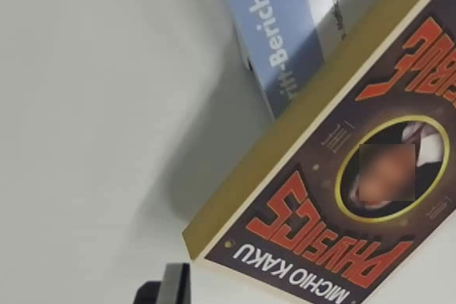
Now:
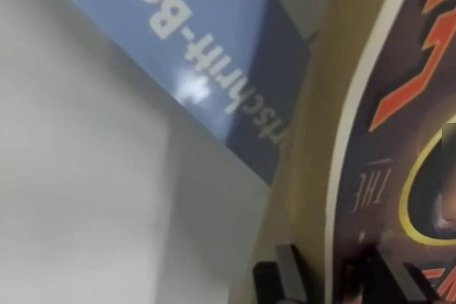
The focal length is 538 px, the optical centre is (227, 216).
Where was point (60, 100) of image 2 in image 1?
[203, 89]
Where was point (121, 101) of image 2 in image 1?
[231, 98]
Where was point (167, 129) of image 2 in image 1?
[248, 120]
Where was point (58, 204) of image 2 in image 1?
[179, 147]
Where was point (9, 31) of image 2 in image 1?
[194, 48]
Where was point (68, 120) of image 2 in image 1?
[203, 100]
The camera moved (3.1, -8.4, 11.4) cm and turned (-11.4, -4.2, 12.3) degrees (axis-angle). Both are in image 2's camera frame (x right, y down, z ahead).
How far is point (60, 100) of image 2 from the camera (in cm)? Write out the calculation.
In image 1: (203, 89)
Lens distortion: small
Without the rotation = (203, 89) rotated by (11.4, 4.2, -12.3) degrees = (202, -25)
Disparity in x = 202 - 60 = 142 px
Pixels from centre = 202 - 227 = -25 px
Depth = (focal length * move right - pixels from centre * move ahead) / disparity = (538 * 3.1 - (-25) * 11.4) / 142 = (1667.8 - (-285)) / 142 = 1952.8 / 142 = 13.8 cm
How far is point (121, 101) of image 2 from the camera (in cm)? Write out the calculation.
In image 1: (231, 98)
Lens distortion: small
Without the rotation = (231, 98) rotated by (11.4, 4.2, -12.3) degrees = (233, -23)
Disparity in y = -23 - 101 = -124 px
Pixels from centre = -23 - 216 = -239 px
Depth = (focal length * move down - pixels from centre * move ahead) / disparity = (538 * (-8.4) - (-239) * 11.4) / (-124) = (-4519.2 - (-2724.6)) / (-124) = -1794.6 / (-124) = 14.5 cm
